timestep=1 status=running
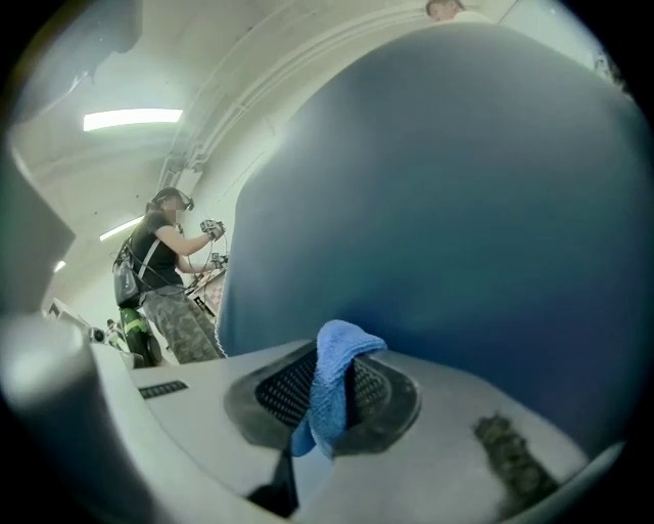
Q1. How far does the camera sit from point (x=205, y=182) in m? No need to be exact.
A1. Approx. 2.9 m

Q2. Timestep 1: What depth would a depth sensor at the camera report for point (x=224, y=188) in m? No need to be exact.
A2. Approx. 2.8 m

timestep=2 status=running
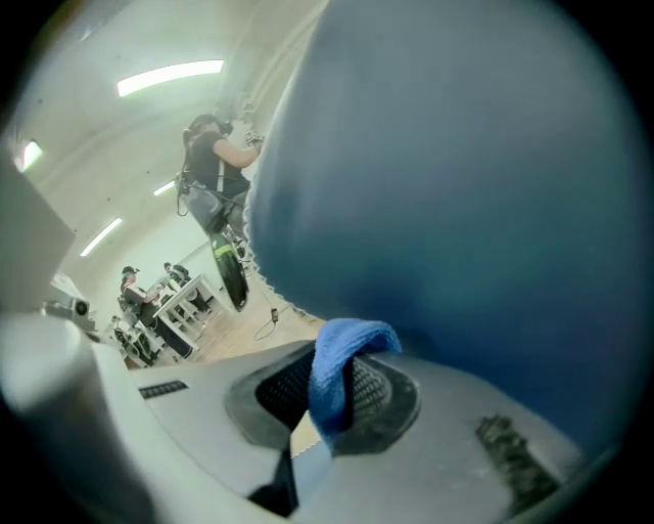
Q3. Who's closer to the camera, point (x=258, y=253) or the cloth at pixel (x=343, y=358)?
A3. The cloth at pixel (x=343, y=358)

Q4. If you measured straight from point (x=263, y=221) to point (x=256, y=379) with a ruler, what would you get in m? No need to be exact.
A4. Approx. 0.1 m

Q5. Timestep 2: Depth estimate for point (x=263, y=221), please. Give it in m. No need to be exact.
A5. Approx. 0.1 m

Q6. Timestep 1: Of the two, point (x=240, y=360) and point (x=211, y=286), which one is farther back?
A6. Point (x=211, y=286)

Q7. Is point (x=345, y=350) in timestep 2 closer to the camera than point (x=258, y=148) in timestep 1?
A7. Yes

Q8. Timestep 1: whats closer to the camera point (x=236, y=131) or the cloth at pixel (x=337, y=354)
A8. The cloth at pixel (x=337, y=354)

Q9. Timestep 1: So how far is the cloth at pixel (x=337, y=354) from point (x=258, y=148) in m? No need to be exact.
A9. Approx. 3.3 m

